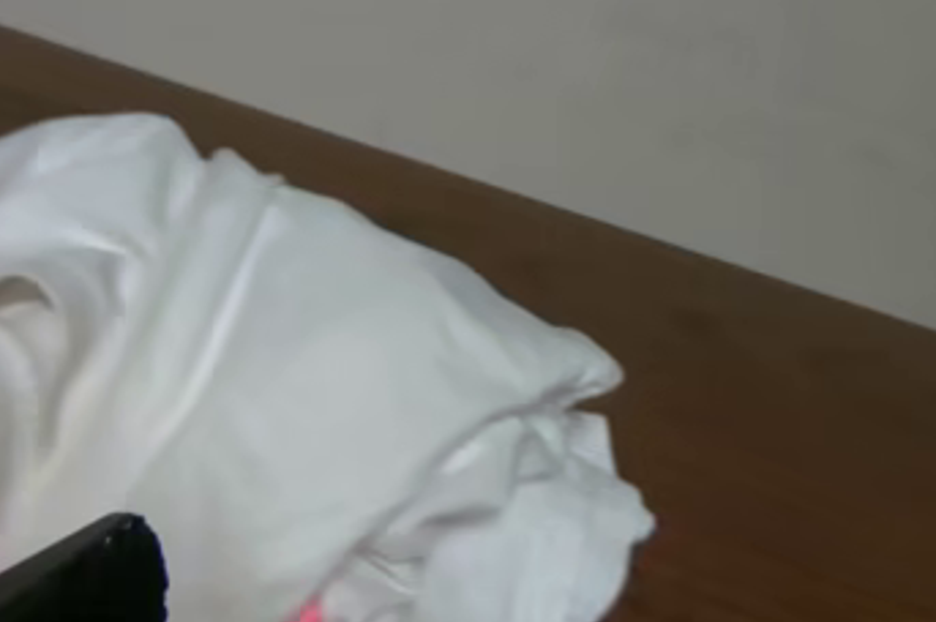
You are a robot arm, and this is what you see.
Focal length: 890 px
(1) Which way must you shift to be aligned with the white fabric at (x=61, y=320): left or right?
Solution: left
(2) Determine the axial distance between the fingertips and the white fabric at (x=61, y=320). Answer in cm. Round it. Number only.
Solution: 14
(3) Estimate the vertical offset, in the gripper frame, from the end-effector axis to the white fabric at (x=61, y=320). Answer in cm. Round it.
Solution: down 6
